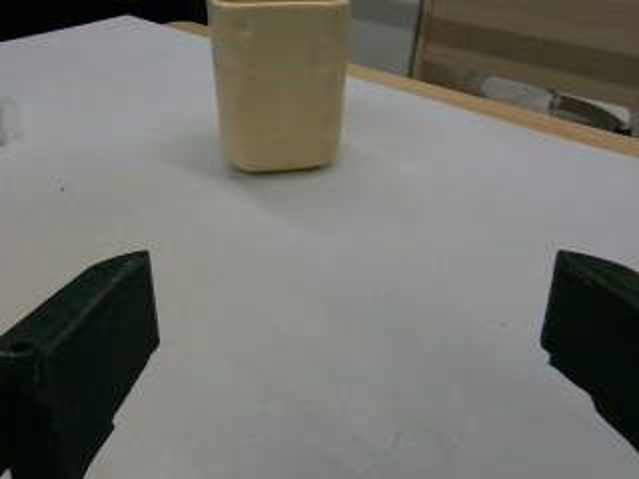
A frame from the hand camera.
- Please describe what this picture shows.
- The picture shows a cream-coloured, square-sided container standing on a white tabletop, viewed between the two dark jaws of a gripper.
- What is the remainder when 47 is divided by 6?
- Five
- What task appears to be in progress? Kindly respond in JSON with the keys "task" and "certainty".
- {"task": "possibly approaching an object on a table with an open gripper", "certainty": "low"}
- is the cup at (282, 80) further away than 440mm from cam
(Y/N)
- N
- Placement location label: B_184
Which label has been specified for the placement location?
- B_184
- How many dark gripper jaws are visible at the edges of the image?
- Two jaws
